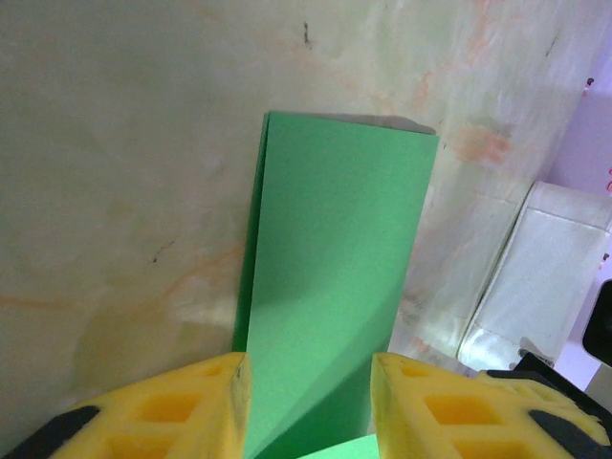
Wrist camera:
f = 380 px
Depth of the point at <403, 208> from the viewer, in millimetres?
Close to 148 millimetres.
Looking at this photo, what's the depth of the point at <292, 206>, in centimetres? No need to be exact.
9 centimetres or so.
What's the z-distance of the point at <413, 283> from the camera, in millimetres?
The depth is 203 millimetres.
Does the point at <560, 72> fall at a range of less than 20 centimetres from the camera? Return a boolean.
False
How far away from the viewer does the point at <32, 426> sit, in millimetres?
Roughly 61 millimetres.
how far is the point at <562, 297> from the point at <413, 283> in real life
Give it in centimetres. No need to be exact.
31 centimetres
